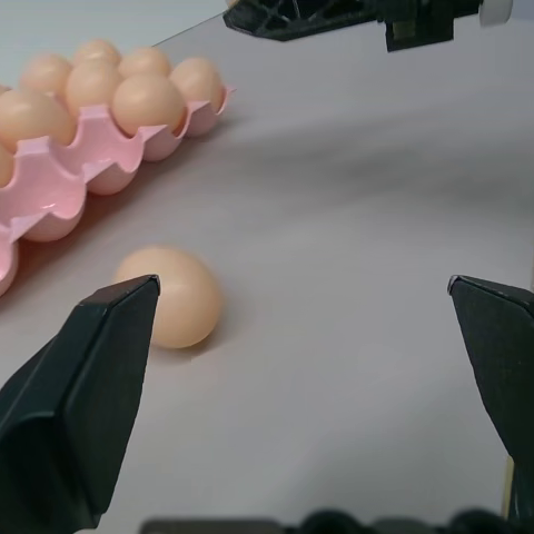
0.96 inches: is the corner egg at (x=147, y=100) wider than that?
Yes.

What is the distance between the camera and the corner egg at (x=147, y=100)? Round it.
10 inches.

